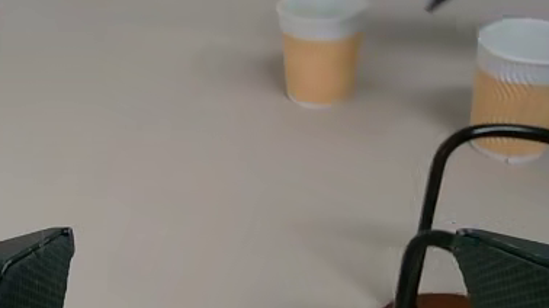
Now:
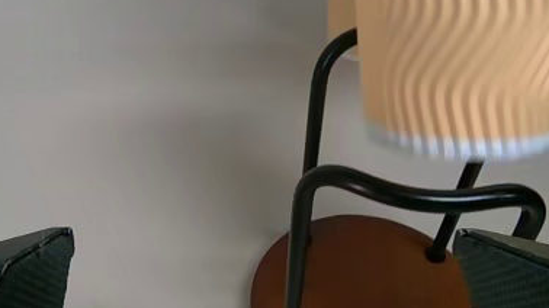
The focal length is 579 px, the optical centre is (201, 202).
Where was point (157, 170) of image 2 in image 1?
[292, 226]
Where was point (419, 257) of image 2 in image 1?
out of view
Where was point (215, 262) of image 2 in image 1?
out of view
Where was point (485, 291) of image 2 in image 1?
on the gripper
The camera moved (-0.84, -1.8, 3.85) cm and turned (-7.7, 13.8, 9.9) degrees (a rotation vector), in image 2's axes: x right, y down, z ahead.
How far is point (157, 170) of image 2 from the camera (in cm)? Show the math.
In image 1: (292, 226)
Lens distortion: small
With the camera's turn undone = (292, 226) rotated by (7.7, -13.8, -9.9) degrees = (148, 144)
Parallax in y = 144 - 170 = -26 px
Pixels from centre = 144 - 202 = -58 px
Depth = (focal length × move down - pixels from centre × move ahead) / parallax = (579 × (-1.8) - (-58) × 3.85) / (-26) = (-1042.2 - (-223.3)) / (-26) = -818.9 / (-26) = 31.5 cm
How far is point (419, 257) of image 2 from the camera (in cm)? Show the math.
In image 1: out of view, so can't triangulate
Depth ≈ 25.5 cm
